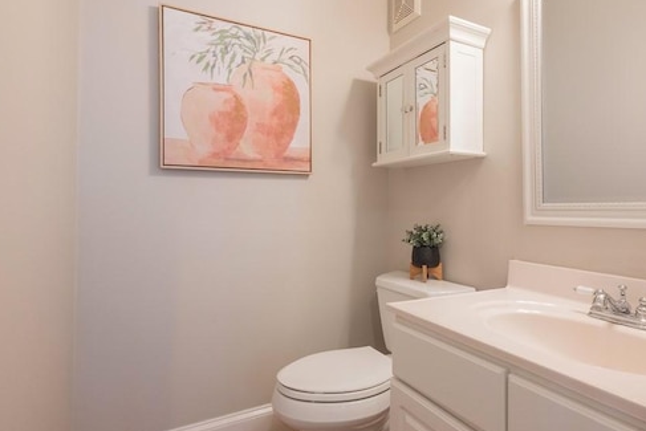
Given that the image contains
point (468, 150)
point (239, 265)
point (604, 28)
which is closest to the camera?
point (604, 28)

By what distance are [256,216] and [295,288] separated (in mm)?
384

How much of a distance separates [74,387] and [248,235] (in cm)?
80

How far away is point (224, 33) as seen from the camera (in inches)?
59.3

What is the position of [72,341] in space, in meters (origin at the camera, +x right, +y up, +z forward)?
(-0.85, -0.43, 1.30)

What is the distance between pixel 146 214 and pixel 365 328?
3.83 ft

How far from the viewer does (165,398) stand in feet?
4.87

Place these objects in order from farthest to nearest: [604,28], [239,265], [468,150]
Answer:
[239,265] → [468,150] → [604,28]

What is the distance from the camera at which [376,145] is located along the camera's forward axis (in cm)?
185

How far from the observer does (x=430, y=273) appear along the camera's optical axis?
1.52 meters

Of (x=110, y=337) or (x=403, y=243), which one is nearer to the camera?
(x=110, y=337)

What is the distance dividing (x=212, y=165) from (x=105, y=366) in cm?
85

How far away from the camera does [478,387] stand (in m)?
0.72

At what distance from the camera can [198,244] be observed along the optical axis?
1.52 meters

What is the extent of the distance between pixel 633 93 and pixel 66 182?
1.68 m

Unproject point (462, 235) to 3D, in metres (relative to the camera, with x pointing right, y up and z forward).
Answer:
(0.58, -0.08, 1.43)

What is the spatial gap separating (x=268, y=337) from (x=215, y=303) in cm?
29

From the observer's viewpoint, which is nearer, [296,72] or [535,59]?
[535,59]

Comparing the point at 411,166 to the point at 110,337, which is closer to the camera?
the point at 110,337

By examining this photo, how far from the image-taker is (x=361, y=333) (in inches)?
73.0

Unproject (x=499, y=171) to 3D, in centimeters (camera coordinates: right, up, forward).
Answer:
(66, 16, 126)

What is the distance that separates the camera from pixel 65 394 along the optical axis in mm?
1223

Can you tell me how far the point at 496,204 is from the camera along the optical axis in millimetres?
1278
